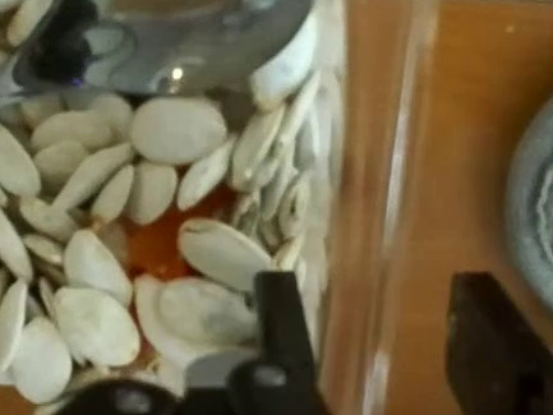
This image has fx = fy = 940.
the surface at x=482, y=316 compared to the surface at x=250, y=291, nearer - the surface at x=482, y=316
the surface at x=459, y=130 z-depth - 7.6 inches
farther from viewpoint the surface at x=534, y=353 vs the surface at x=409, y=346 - the surface at x=409, y=346
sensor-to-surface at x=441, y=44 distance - 7.3 inches
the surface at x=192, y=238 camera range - 7.0 inches
